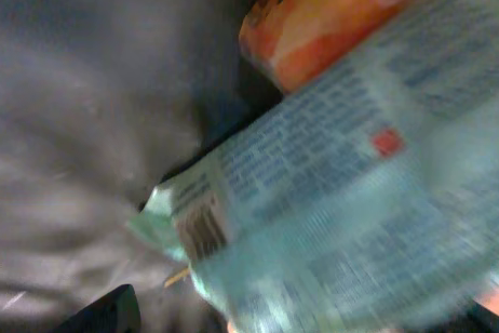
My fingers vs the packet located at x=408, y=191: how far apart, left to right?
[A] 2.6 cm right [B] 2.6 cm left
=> [A] 2.6 cm right
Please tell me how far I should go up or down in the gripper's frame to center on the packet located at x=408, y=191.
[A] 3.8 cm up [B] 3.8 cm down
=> [A] 3.8 cm up
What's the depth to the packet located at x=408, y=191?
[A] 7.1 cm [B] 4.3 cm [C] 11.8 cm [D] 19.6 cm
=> [A] 7.1 cm
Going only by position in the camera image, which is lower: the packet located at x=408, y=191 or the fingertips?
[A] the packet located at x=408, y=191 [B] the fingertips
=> [B] the fingertips
